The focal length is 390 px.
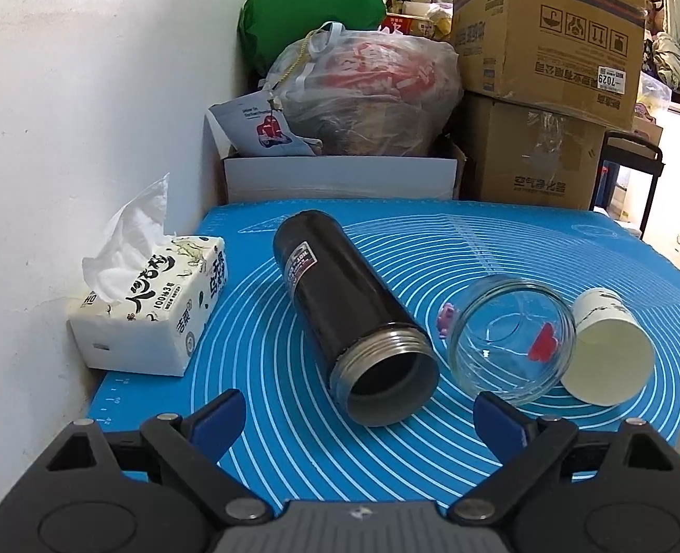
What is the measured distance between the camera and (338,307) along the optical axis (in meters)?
0.230

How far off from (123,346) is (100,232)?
10.9cm

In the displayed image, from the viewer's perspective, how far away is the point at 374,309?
223 mm

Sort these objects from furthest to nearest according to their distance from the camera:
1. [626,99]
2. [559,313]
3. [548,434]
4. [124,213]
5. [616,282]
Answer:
[626,99], [616,282], [124,213], [559,313], [548,434]

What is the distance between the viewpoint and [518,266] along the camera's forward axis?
40.8cm

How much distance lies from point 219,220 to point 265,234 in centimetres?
9.6

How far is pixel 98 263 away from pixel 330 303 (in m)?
0.159

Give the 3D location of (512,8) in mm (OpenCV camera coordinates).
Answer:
(244, -402, 434)

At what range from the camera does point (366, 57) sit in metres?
0.590

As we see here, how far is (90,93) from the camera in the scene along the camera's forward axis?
247 millimetres

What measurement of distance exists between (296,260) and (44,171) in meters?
0.203

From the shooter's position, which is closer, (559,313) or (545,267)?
(559,313)

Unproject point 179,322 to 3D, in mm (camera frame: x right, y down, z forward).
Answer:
(-110, 30, 250)

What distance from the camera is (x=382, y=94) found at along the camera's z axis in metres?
0.592

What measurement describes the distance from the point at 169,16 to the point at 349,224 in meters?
0.363

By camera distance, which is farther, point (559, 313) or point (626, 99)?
point (626, 99)

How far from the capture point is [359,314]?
0.220 m

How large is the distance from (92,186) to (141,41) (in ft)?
0.572

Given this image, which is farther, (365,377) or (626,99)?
(626,99)

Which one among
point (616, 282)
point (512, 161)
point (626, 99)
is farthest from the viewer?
point (512, 161)

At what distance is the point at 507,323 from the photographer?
0.266 m

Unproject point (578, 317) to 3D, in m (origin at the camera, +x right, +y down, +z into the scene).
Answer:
(0.167, 0.027, 0.236)

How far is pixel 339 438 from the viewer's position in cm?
21.5
